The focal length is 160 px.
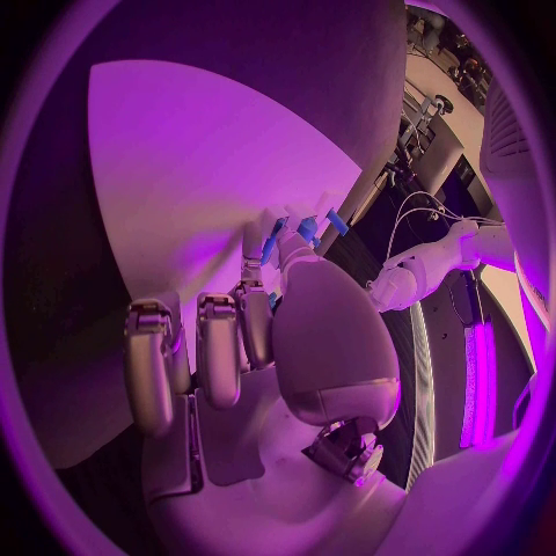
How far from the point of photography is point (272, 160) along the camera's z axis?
97 mm

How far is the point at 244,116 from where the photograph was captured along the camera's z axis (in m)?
0.062

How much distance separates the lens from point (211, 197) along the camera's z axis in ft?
0.266

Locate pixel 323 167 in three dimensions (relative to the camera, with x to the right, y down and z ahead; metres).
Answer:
(0.056, -0.100, 0.154)

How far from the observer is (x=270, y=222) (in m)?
0.132

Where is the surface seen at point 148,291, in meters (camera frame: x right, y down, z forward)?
(-0.081, 0.007, 0.082)

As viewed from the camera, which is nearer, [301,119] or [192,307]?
[301,119]

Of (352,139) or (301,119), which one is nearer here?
(301,119)

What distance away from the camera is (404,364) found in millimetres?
1528

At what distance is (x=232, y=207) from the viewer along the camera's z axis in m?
0.100

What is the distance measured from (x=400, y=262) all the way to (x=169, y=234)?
0.483m

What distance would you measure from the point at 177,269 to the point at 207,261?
0.085ft

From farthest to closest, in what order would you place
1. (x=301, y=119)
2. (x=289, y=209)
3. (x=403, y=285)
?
(x=403, y=285) > (x=289, y=209) > (x=301, y=119)

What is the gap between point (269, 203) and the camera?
0.128 meters

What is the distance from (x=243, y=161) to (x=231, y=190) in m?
0.016

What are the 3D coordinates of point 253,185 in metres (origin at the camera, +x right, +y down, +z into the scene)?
(-0.015, -0.051, 0.101)

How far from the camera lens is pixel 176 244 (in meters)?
0.082

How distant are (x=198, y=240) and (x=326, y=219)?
0.248 metres

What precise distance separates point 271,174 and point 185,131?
0.069 m

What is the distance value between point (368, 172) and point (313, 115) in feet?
1.223

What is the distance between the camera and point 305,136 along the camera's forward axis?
3.99 inches

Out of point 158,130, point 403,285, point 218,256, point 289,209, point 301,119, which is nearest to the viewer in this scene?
point 158,130

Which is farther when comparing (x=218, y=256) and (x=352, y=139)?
(x=352, y=139)
